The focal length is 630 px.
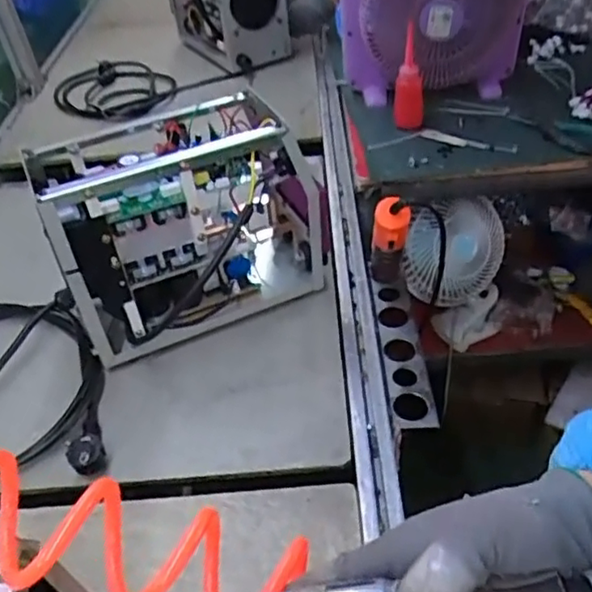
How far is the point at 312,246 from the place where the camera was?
0.814 meters

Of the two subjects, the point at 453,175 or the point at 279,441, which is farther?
the point at 453,175

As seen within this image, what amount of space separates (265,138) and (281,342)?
0.243 meters

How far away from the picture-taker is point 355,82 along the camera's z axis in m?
1.210

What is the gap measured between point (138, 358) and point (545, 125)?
0.731m

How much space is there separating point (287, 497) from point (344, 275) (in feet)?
1.116

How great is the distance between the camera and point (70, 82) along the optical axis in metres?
1.464

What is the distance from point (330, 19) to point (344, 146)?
545 mm

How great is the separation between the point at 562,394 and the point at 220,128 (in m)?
0.969

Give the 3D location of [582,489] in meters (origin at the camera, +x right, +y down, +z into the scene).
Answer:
(0.148, 0.100, 0.320)

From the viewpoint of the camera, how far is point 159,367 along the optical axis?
29.76 inches

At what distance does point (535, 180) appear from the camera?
991 mm

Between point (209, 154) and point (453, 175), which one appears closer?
point (209, 154)

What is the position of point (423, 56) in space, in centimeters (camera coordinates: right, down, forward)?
(22.3, -41.9, 110.0)

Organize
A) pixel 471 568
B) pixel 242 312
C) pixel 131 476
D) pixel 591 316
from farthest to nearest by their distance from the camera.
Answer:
pixel 591 316 → pixel 242 312 → pixel 131 476 → pixel 471 568

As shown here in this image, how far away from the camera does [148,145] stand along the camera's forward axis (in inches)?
29.81

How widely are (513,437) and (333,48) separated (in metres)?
0.975

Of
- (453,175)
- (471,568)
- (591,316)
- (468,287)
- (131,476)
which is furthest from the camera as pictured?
(591,316)

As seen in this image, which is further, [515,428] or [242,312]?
[515,428]

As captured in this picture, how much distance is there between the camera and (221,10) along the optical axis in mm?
1386

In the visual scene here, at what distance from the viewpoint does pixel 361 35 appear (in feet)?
3.671

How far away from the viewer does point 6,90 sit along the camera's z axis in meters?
1.472

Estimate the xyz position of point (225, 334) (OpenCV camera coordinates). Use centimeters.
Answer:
(-8.7, 4.7, 78.0)
